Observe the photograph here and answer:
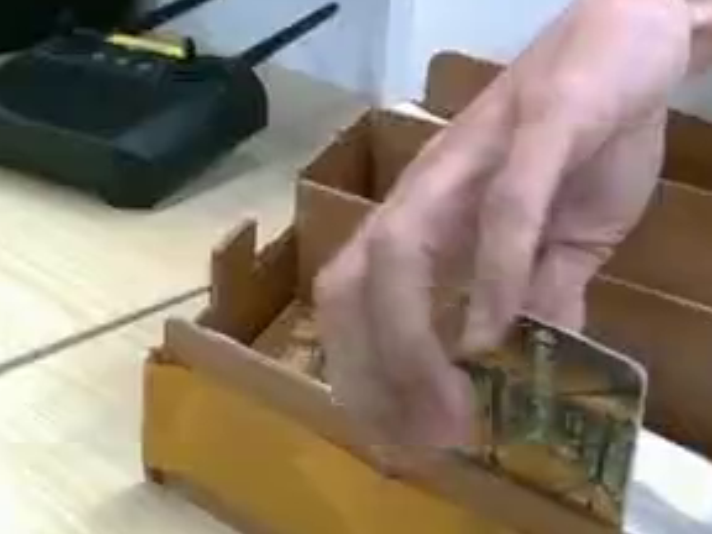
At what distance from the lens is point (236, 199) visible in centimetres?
65.0

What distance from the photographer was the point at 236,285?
390 millimetres

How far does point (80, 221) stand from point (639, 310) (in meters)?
0.357

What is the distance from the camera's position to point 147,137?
0.608m

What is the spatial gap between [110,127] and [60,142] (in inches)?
1.19

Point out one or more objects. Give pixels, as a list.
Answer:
- card (550, 411)

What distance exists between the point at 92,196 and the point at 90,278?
11.2 centimetres

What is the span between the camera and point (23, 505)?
14.65 inches

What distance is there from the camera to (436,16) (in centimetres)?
61.8

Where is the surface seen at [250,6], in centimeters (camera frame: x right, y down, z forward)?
(-8.9, -22.2, 90.5)

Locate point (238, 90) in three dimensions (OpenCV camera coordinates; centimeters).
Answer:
(-7.3, -11.1, 66.6)

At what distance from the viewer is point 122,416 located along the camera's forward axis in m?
0.424

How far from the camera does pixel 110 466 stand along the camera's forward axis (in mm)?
395

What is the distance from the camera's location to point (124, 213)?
614 millimetres
